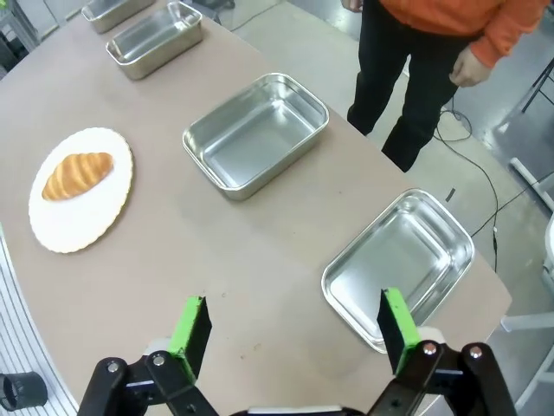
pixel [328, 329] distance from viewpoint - 37 cm.
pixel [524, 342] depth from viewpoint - 107 cm.
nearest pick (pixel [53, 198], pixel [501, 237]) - Pixel [53, 198].
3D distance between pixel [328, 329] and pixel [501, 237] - 139 cm.
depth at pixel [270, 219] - 42 cm.
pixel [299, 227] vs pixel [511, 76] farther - Pixel [511, 76].
